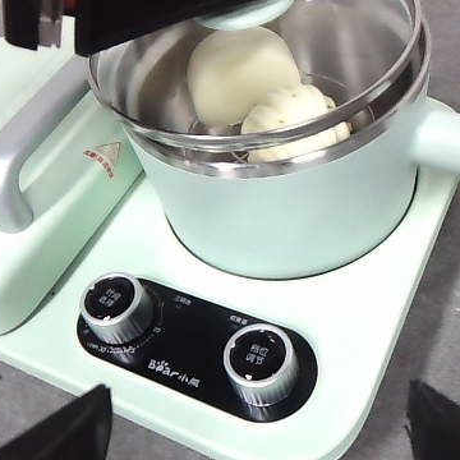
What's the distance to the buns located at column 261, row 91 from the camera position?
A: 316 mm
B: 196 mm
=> A
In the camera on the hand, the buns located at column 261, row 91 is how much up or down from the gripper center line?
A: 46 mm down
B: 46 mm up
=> B
